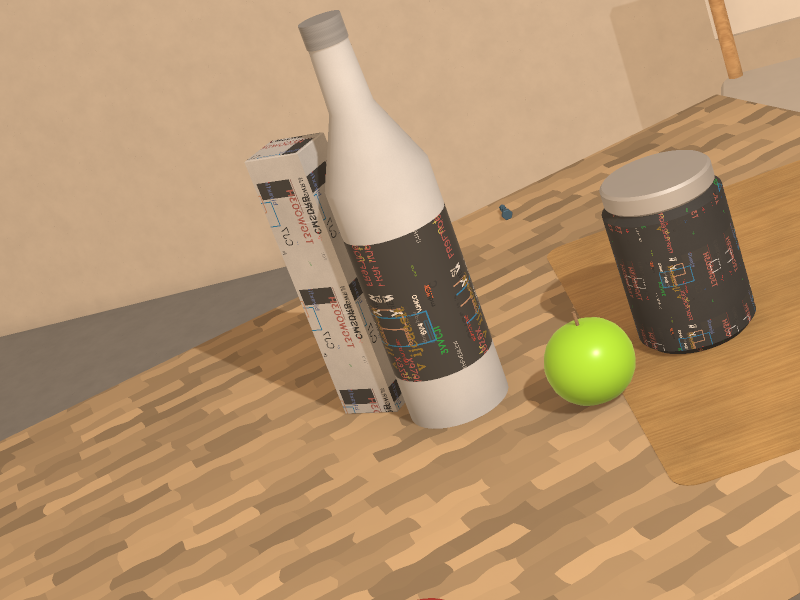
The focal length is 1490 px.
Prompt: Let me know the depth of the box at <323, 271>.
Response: 1.088 m

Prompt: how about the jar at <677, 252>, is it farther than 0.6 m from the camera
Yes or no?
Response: yes

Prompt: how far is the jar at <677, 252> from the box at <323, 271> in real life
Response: 0.255 m

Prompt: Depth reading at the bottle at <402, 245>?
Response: 1.019 m

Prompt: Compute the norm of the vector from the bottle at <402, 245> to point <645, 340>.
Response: 0.192 m

